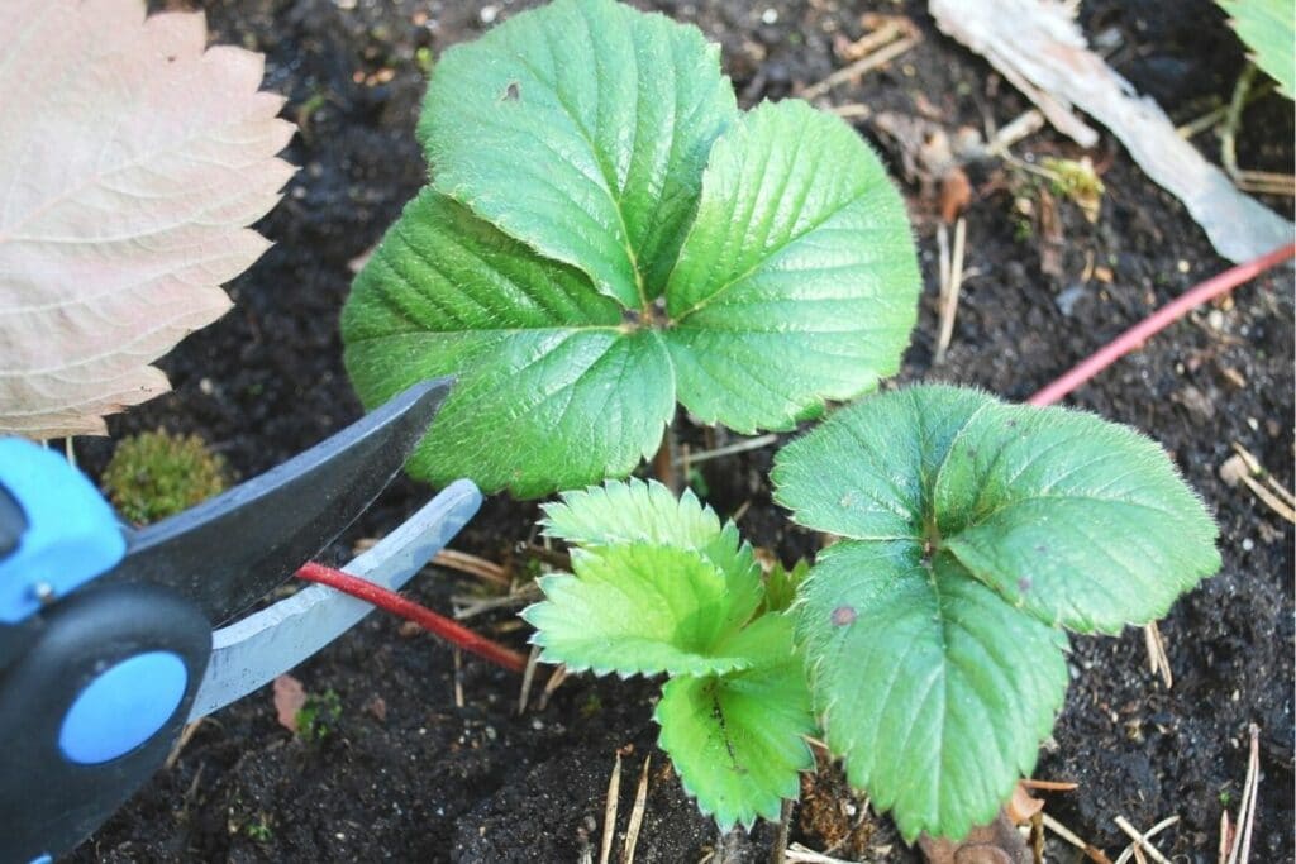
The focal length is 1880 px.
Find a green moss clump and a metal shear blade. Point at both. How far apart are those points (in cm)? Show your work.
Green moss clump: pixel (161, 476), depth: about 31.4 cm
Metal shear blade: pixel (280, 514), depth: about 22.4 cm
Gap in the image plane: about 3.8 cm
Depth gap = 31.4 - 22.4 = 9.0 cm
Straight-line distance = sqrt(gap in the image plane^2 + depth gap^2) = sqrt(3.8^2 + 9.0^2) = 9.8 cm
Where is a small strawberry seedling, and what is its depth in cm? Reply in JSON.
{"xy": [684, 636], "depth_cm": 26.2}
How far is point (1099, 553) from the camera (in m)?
0.25
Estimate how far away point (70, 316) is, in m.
0.27
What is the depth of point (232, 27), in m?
0.37
